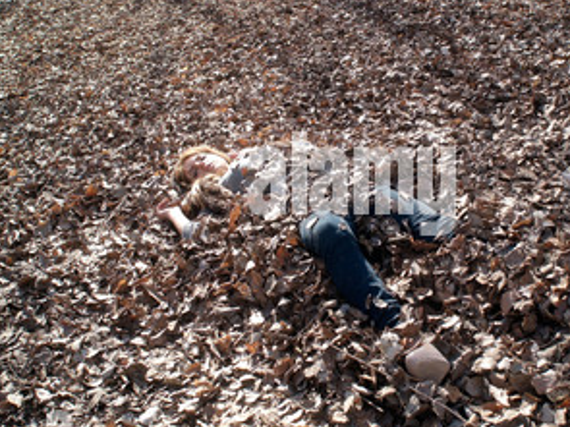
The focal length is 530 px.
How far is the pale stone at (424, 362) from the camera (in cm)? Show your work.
Opposite edges: (412, 350), (441, 381)
Actual span ≈ 21.2 cm
Apparent span = √((441 − 412)² + (381 − 350)²) = 42 px
Depth = focal length × actual span / apparent span = 530 × 21.2 / 42 = 267.5 cm
